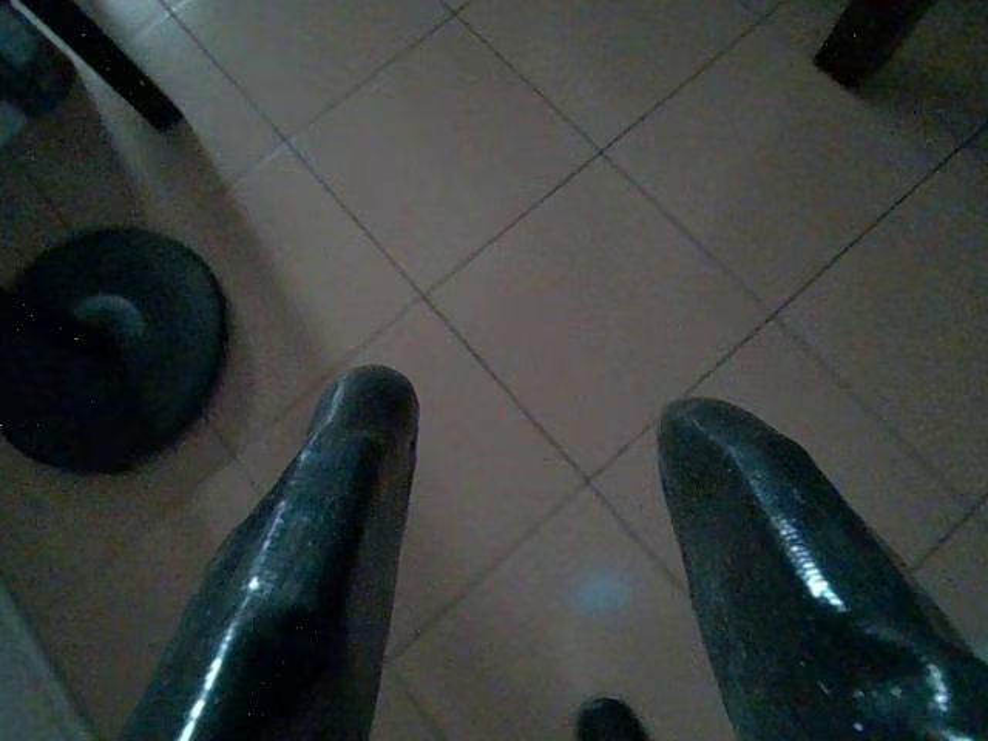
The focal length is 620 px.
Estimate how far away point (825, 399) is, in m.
0.679
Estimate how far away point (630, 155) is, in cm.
77.1
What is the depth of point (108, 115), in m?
0.856
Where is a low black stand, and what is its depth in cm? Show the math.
Location: (115, 323)
Opposite edges: (113, 230), (113, 470)
Span in the image = 470 - 230 = 240 px
True span ≈ 31.3 cm
Depth = focal length * true span / span in the image = 620 * 31.3 / 240 = 80.9 cm
